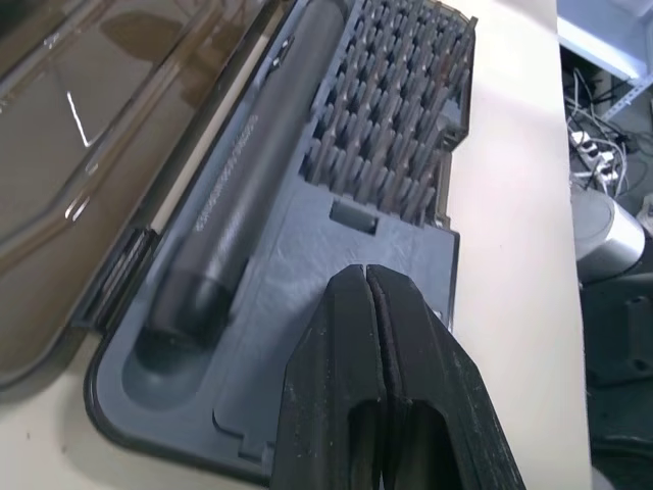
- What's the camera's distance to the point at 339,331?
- 66 mm or so.
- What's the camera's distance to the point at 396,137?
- 137 mm or so.
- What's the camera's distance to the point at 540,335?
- 136 mm or so.
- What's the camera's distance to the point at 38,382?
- 89 mm or so.
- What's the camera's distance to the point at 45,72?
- 120 mm or so.
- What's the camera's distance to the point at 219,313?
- 92 mm or so.
